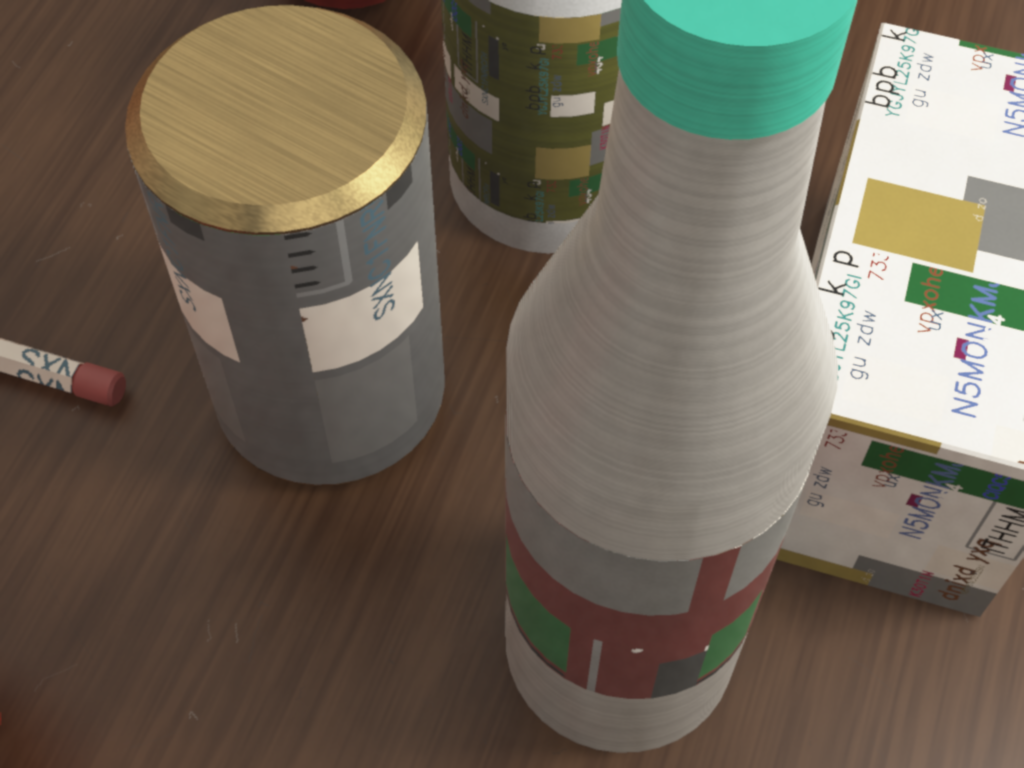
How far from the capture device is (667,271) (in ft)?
0.708

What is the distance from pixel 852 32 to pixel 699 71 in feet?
1.110

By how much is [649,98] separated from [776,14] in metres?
0.021

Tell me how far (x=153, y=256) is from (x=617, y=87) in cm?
27.2

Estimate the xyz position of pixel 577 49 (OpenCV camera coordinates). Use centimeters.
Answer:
(1.7, -8.6, 37.2)

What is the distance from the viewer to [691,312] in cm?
22.2

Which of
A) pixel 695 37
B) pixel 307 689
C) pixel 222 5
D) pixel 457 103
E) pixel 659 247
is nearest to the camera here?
pixel 695 37

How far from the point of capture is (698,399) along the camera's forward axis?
232 millimetres

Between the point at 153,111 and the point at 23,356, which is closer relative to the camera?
the point at 153,111

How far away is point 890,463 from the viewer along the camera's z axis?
335 mm

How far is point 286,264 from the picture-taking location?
1.022 ft

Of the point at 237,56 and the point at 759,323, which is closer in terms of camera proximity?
the point at 759,323

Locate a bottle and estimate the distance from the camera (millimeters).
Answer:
[670,374], 230 millimeters

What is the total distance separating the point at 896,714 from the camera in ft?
1.214

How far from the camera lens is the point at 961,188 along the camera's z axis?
36.1cm

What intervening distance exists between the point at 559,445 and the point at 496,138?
0.178 m

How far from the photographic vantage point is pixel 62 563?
1.282 feet

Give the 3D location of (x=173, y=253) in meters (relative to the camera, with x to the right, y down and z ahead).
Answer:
(-0.076, -0.029, 0.325)
